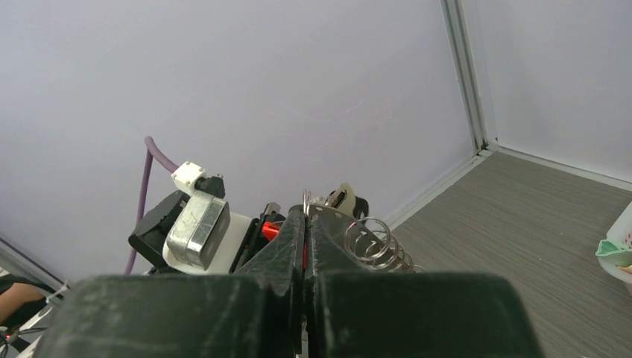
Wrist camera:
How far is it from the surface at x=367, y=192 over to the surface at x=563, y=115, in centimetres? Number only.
45.7
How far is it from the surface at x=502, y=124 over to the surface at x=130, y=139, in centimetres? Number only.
87.1
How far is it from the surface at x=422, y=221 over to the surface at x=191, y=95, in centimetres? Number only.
58.8
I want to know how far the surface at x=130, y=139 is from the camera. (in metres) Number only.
0.591
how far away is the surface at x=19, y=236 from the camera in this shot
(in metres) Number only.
0.572
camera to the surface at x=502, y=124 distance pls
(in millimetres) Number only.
836
